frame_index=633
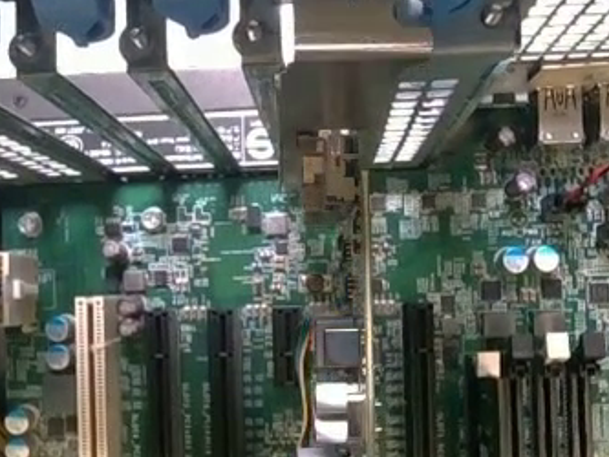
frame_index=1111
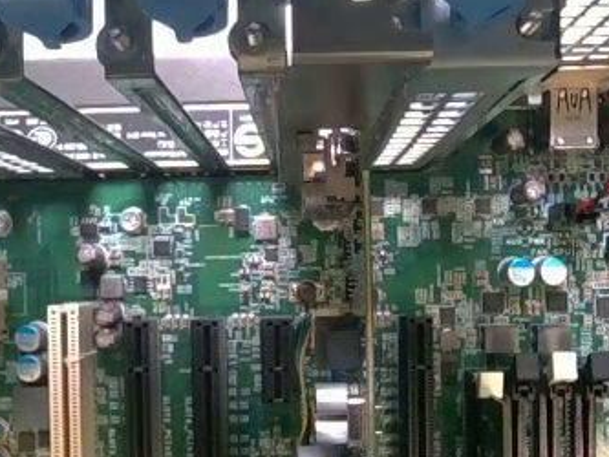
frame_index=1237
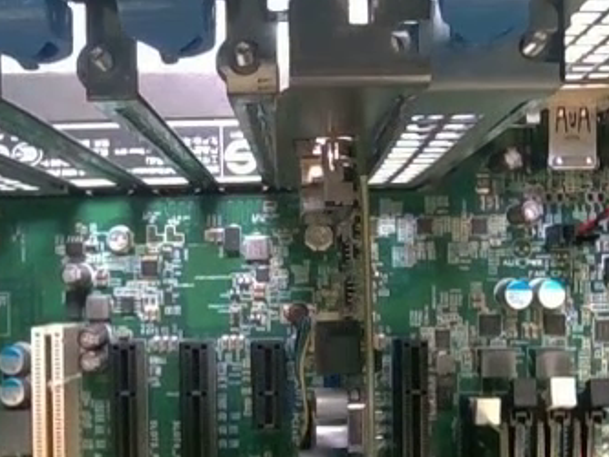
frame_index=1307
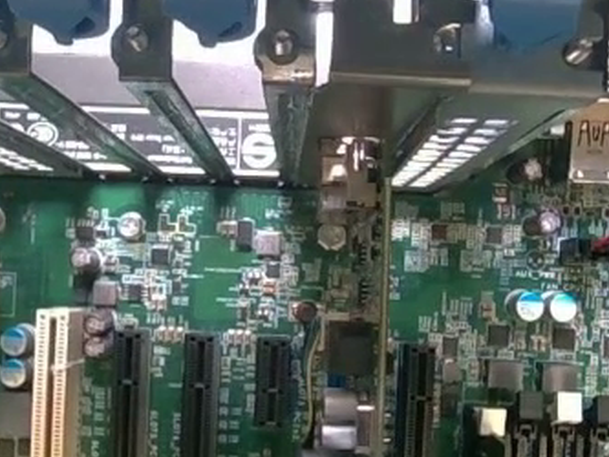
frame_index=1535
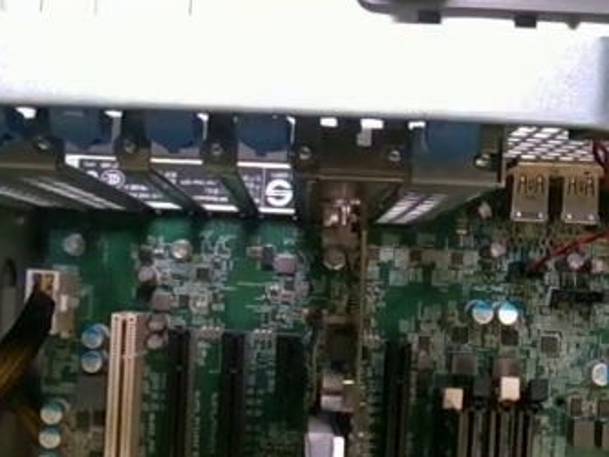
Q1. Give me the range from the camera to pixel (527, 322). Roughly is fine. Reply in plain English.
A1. 11 inches.

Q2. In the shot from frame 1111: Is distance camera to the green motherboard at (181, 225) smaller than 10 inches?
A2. yes

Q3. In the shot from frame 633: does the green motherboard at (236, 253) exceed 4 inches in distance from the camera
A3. yes

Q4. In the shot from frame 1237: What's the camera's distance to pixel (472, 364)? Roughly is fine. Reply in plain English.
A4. Looks like 8 inches.

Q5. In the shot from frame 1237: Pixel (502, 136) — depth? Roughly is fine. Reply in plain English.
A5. Roughly 8 inches from the viewpoint.

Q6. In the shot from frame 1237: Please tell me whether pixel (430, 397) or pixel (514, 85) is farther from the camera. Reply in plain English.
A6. Pixel (430, 397) is further.

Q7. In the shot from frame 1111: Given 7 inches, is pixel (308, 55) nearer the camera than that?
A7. yes

